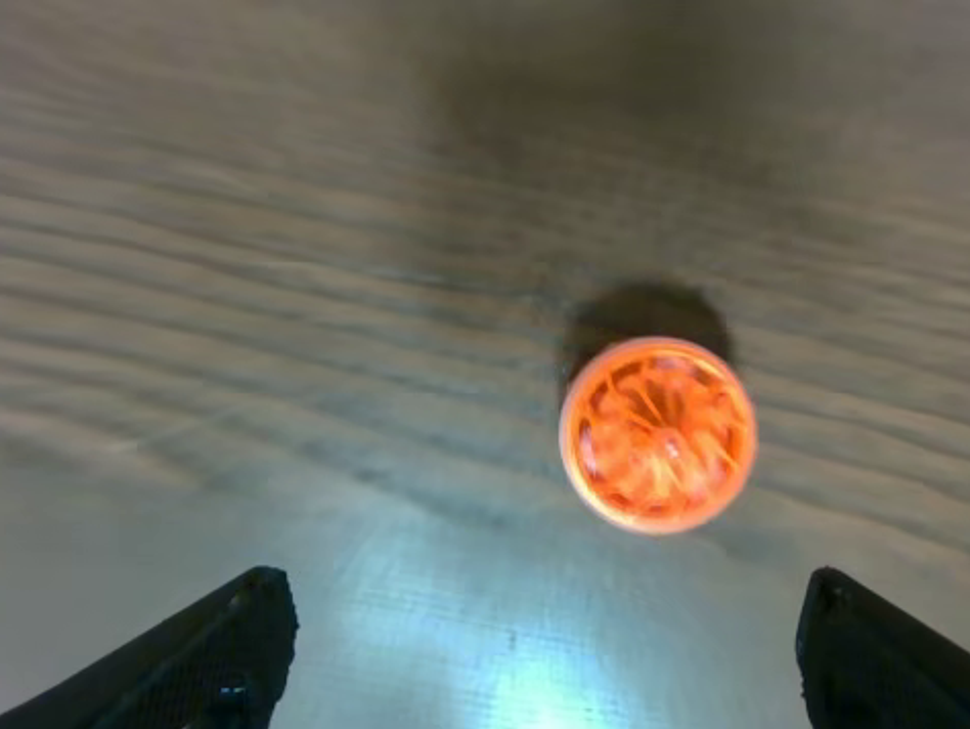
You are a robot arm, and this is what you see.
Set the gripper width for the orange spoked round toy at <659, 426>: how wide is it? 5.1 centimetres
